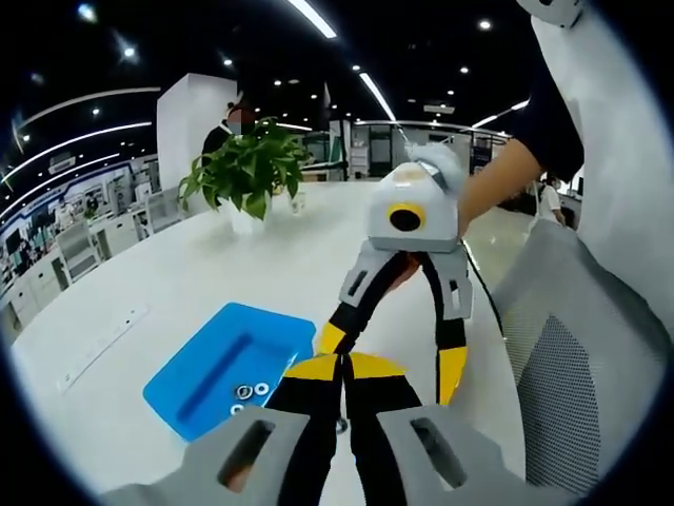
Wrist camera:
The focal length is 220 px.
The z-distance from the camera to the surface at (398, 336) is 26.3 cm.
In the depth comparison of the surface at (393, 179) and the surface at (402, 316), the closer one is the surface at (393, 179).
The camera is separated from the surface at (228, 94) by 258.7 cm.
The 3D distance between the surface at (393, 179) and the surface at (451, 247) comes to 7.2 cm.
From the lens, the surface at (370, 113) is about 491.9 cm away.
The camera is separated from the surface at (229, 247) by 55.7 cm.
Measured from the camera, the surface at (451, 247) is 16.5 cm away.
In the real scene, the surface at (402, 316) and the surface at (370, 113) are separated by 596.7 cm, point to point.
